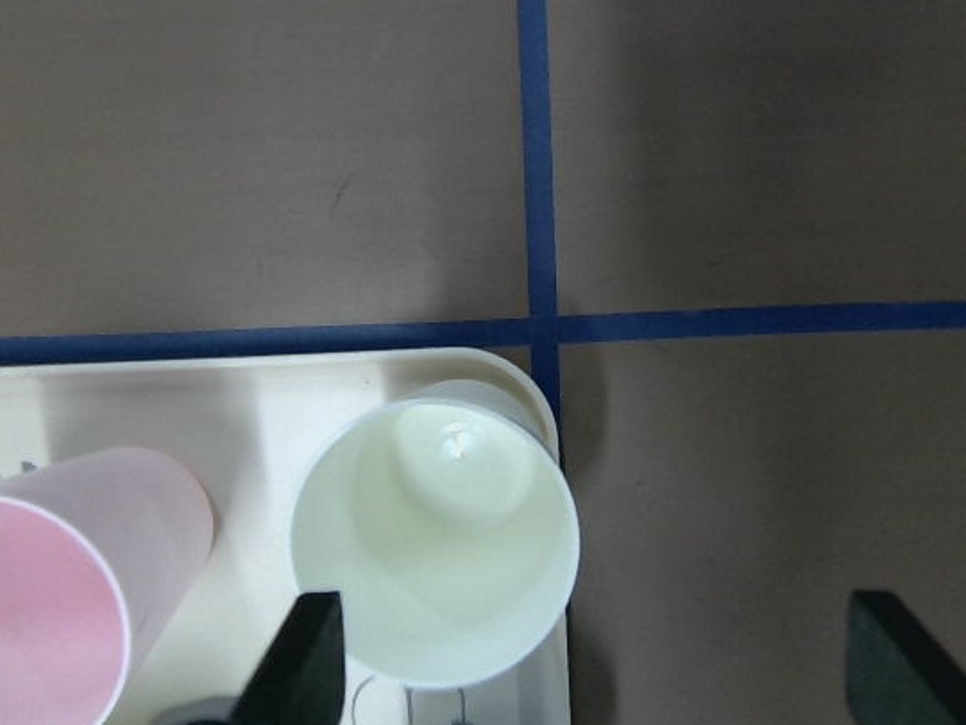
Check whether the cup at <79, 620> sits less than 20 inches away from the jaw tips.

Yes.

